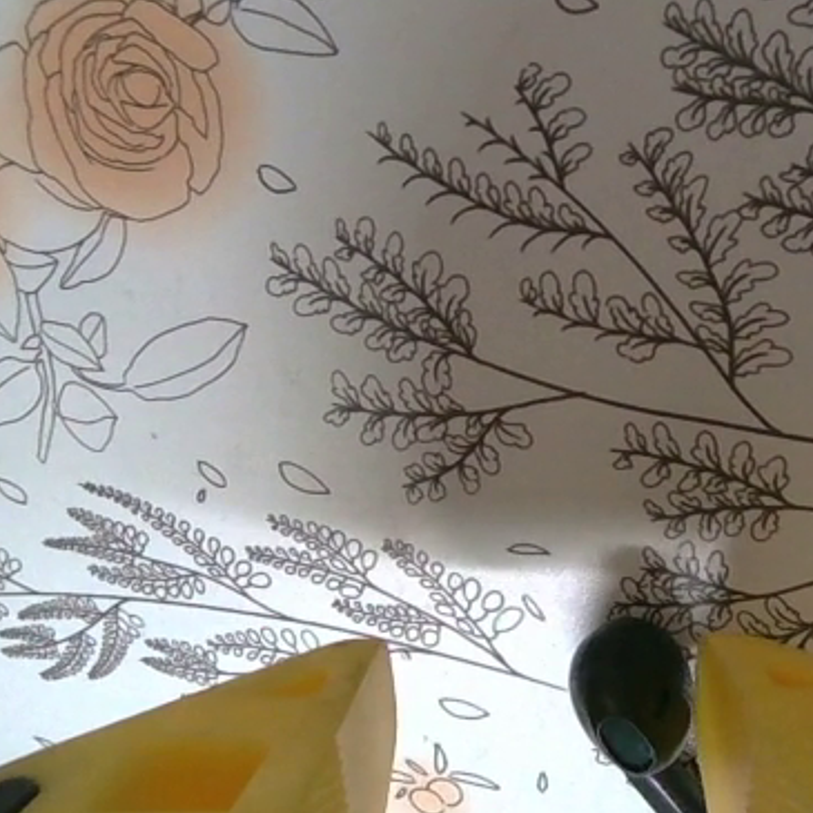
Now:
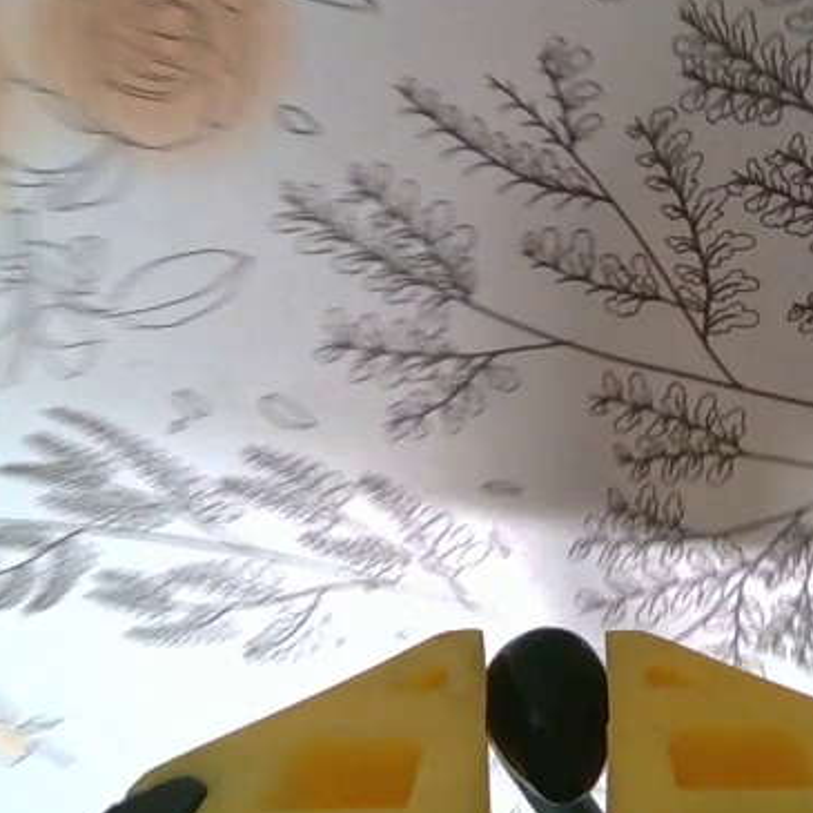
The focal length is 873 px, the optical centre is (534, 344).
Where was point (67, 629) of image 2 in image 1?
[128, 694]
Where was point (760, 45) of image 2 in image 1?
[761, 47]
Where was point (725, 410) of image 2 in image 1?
[763, 460]
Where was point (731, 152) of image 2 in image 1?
[740, 171]
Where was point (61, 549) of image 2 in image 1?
[110, 618]
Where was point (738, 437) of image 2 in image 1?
[781, 488]
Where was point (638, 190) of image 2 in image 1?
[639, 223]
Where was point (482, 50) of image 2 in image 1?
[453, 85]
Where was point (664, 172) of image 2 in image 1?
[667, 201]
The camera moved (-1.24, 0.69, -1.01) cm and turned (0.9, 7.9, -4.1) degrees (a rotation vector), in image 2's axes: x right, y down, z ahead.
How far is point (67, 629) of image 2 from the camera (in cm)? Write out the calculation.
Match in image 1: (128, 694)
Lens distortion: small
With the camera's turn undone = (128, 694) rotated by (-0.9, -7.9, 4.1) degrees = (-60, 702)
Parallax in x = -60 - 67 = -127 px
Pixels from centre = -60 - 534 = -594 px
Depth = (focal length * move right - pixels from centre * move ahead) / parallax = (873 * (-1.24) - (-594) * (-1.01)) / (-127) = (-1082.52 - 599.94) / (-127) = -1682.46 / (-127) = 13.2 cm
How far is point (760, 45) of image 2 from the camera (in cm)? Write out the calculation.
Match in image 1: (761, 47)
Lens distortion: small
With the camera's turn undone = (761, 47) rotated by (-0.9, -7.9, 4.1) degrees = (655, 82)
Parallax in x = 655 - 760 = -105 px
Pixels from centre = 655 - 534 = 121 px
Depth = (focal length * move right - pixels from centre * move ahead) / parallax = (873 * (-1.24) - 121 * (-1.01)) / (-105) = (-1082.52 - (-122.21)) / (-105) = -960.31 / (-105) = 9.1 cm
